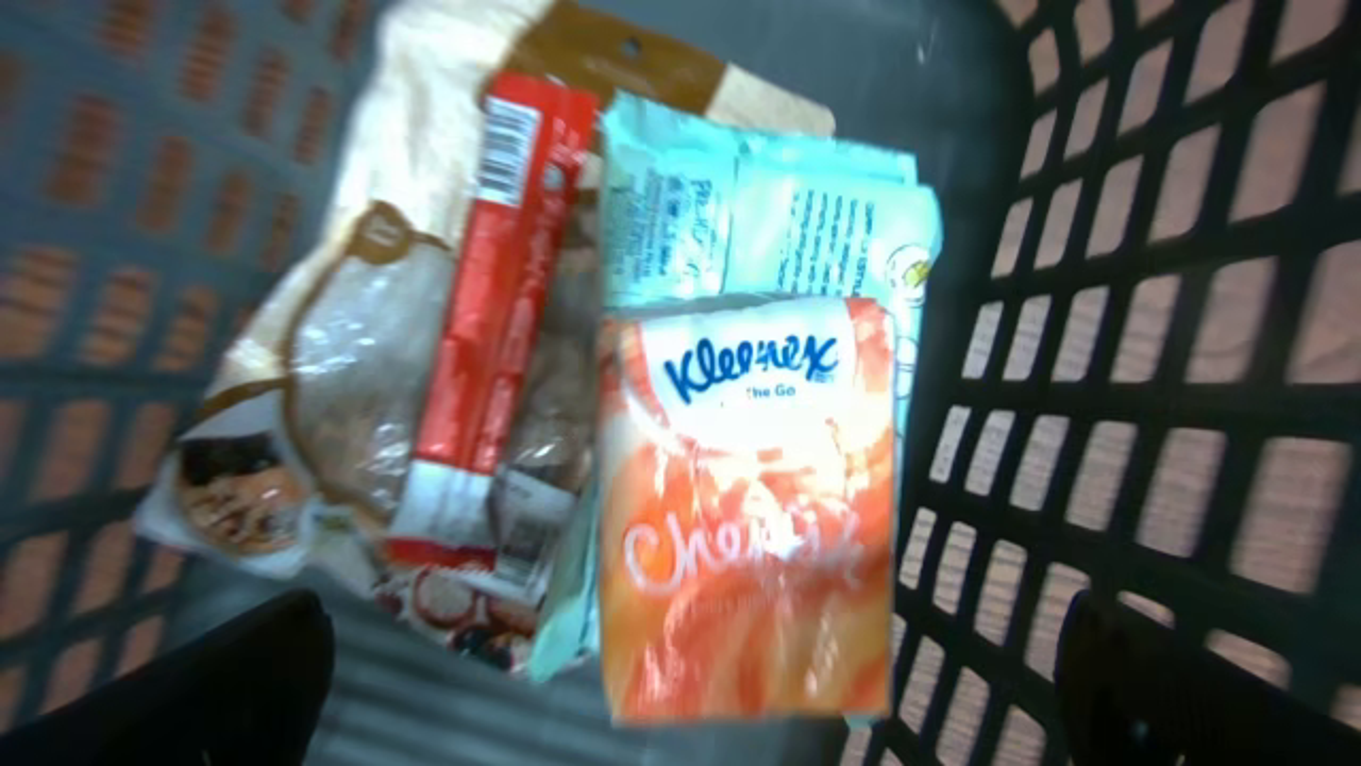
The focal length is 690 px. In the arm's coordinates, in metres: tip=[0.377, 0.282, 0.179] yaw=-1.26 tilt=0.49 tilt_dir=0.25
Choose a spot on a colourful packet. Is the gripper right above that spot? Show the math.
Colourful packet: pixel (749, 439)
Where the gripper would land: (672, 584)
Offset right in the picture: about 0.013 m
Offset up in the picture: about 0.026 m
Picture right, in the arm's axes = (cos(yaw), sin(yaw)) = (cos(-1.26), sin(-1.26)) = (0.306, -0.952)
Picture up, in the arm's axes = (-sin(yaw), cos(yaw)) = (0.952, 0.306)
Move = offset right * picture right + offset up * picture up = 0.013 * (0.306, -0.952) + 0.026 * (0.952, 0.306) = (0.029, -0.004) m
New position = tip + move = (0.377, 0.282) + (0.029, -0.004) = (0.406, 0.278) m
Length of the move = sqrt(0.029^2 + (-0.004)^2) = 0.029 m
Lined up (within 0.02 m)? 0.029 >= 0.02, so no
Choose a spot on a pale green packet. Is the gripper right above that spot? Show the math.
Pale green packet: pixel (745, 211)
Where the gripper would land: (672, 584)
Offset right in the picture: about 0.013 m
Offset up in the picture: about 0.071 m
Picture right, in the arm's axes = (cos(yaw), sin(yaw)) = (cos(-1.26), sin(-1.26)) = (0.306, -0.952)
Picture up, in the arm's axes = (-sin(yaw), cos(yaw)) = (0.952, 0.306)
Move = offset right * picture right + offset up * picture up = 0.013 * (0.306, -0.952) + 0.071 * (0.952, 0.306) = (0.072, 0.009) m
New position = tip + move = (0.377, 0.282) + (0.072, 0.009) = (0.449, 0.291) m
Length of the move = sqrt(0.072^2 + 0.009^2) = 0.073 m
Lined up (within 0.02 m)? 0.073 >= 0.02, so no
